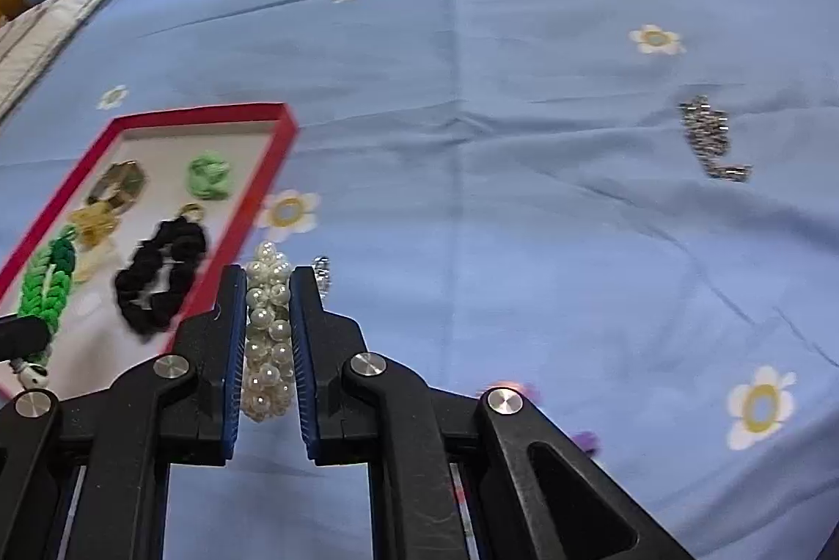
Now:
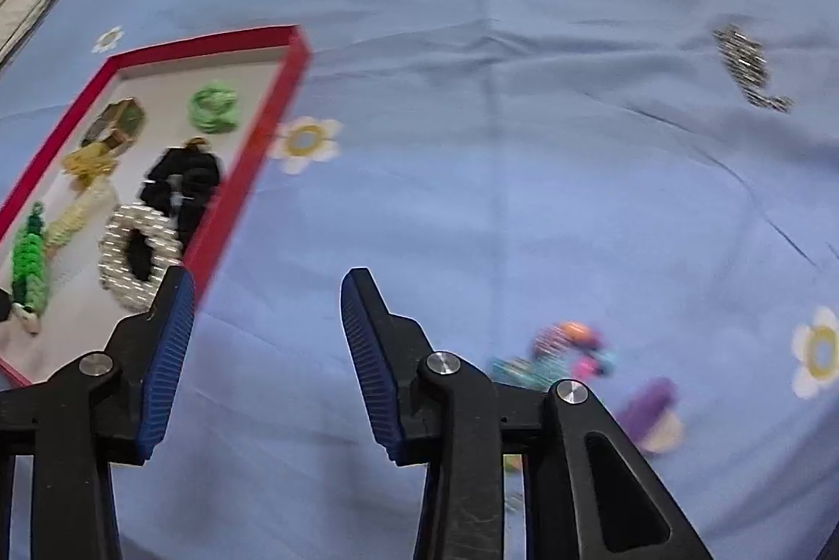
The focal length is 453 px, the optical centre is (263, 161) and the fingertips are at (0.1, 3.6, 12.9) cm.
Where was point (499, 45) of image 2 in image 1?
[467, 125]
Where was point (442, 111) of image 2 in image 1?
[410, 189]
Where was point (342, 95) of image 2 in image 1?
[323, 170]
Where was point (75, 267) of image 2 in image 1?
[79, 317]
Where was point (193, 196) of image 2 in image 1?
[184, 260]
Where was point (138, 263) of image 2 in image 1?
[136, 321]
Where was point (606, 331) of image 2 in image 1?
[541, 389]
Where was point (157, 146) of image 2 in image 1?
[155, 210]
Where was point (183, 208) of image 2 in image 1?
[174, 273]
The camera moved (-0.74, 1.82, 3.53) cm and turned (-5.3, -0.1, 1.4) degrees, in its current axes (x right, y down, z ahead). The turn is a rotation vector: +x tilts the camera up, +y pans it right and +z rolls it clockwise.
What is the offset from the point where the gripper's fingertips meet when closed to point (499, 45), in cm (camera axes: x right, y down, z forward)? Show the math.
In image 1: (467, 125)
Lens distortion: too large to triangulate
Depth ≈ 25.2 cm
Right of the camera ≈ 14.9 cm
Down from the camera ≈ -7.4 cm
Offset = (right, down, depth) - fingertips = (14.9, -7.4, 25.2) - (0.1, 3.6, 12.9) = (14.8, -11.0, 12.3) cm
Is that point where the fingertips would close? no
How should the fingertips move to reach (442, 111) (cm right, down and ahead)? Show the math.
In image 1: (410, 189)
Lens distortion: too large to triangulate
Depth ≈ 24.3 cm
Right of the camera ≈ 10.2 cm
Down from the camera ≈ -2.8 cm
Offset = (right, down, depth) - fingertips = (10.2, -2.8, 24.3) - (0.1, 3.6, 12.9) = (10.1, -6.4, 11.4) cm
Is that point where the fingertips would close? no
